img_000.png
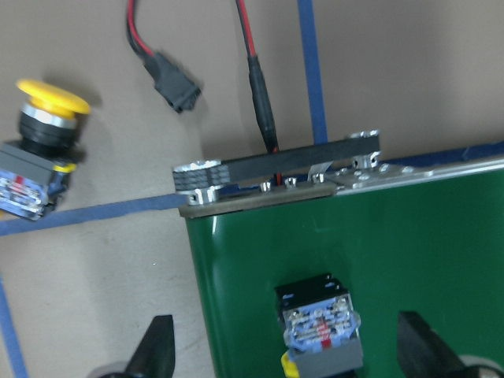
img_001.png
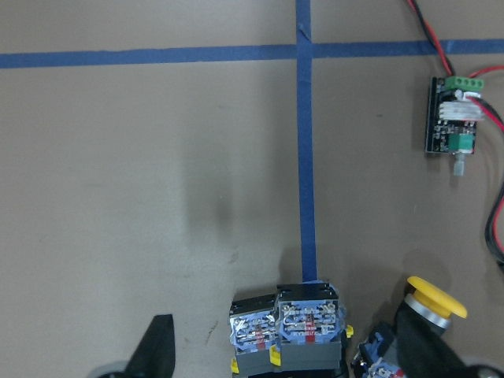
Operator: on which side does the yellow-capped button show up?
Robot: right
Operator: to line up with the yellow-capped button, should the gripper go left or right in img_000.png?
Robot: left
